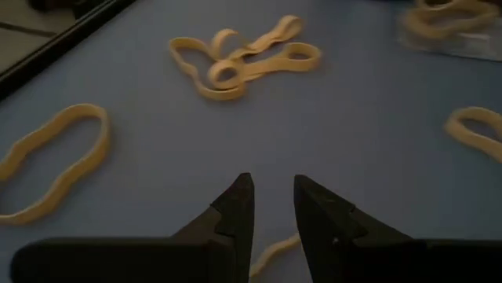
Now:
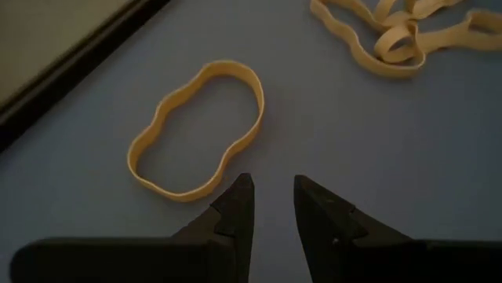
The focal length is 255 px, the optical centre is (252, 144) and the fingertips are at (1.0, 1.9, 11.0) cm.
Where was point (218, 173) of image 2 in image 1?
[52, 193]
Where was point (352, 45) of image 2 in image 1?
[195, 80]
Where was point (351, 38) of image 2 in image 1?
[194, 74]
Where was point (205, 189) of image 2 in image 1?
[35, 209]
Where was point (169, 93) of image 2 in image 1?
[27, 134]
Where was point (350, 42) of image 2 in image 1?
[194, 78]
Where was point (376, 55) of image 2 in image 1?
[209, 84]
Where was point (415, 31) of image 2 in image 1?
[240, 63]
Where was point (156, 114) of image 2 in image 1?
[10, 152]
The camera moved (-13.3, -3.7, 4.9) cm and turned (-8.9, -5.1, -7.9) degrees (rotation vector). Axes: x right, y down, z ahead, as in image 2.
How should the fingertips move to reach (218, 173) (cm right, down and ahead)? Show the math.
Same point in image 1: (52, 193)
Lens distortion: small
Corrected for the turn = (52, 193) rotated by (8.9, 5.1, 7.9) degrees = (86, 127)
Disparity in x = 86 − 218 = -132 px
Pixels from centre = 86 − 252 = -166 px
Depth = (focal length × move right − pixels from centre × move ahead) ÷ disparity = (255 × (-13.3) − (-166) × 4.9) ÷ (-132) = (-3391.5 − (-813.4)) ÷ (-132) = -2578.1 ÷ (-132) = 19.5 cm
Right of the camera = (x − centre x) × depth ÷ focal length = (218 − 252) × 19.5 ÷ 255 = -2.6 cm
Down from the camera = (y − centre y) × depth ÷ focal length = (173 − 144) × 19.5 ÷ 255 = 2.2 cm
Offset = (right, down, depth) − fingertips = (-2.6, 2.2, 19.5) − (1.0, 1.9, 11.0) = (-3.6, 0.3, 8.5) cm
Is that point where the fingertips would close? no
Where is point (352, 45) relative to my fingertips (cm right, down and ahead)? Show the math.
Same point in image 1: (195, 80)
Lens distortion: small
Corrected for the turn = (195, 80) rotated by (8.9, 5.1, 7.9) degrees = (228, 31)
Disparity in x = 228 − 352 = -124 px
Pixels from centre = 228 − 252 = -24 px
Depth = (focal length × move right − pixels from centre × move ahead) ÷ disparity = (255 × (-13.3) − (-24) × 4.9) ÷ (-124) = (-3391.5 − (-117.6)) ÷ (-124) = -3273.9 ÷ (-124) = 26.4 cm
Right of the camera = (x − centre x) × depth ÷ focal length = (352 − 252) × 26.4 ÷ 255 = 10.4 cm
Down from the camera = (y − centre y) × depth ÷ focal length = (45 − 144) × 26.4 ÷ 255 = -10.2 cm
Offset = (right, down, depth) − fingertips = (10.4, -10.2, 26.4) − (1.0, 1.9, 11.0) = (9.4, -12.1, 15.4) cm
Is that point where the fingertips would close? no
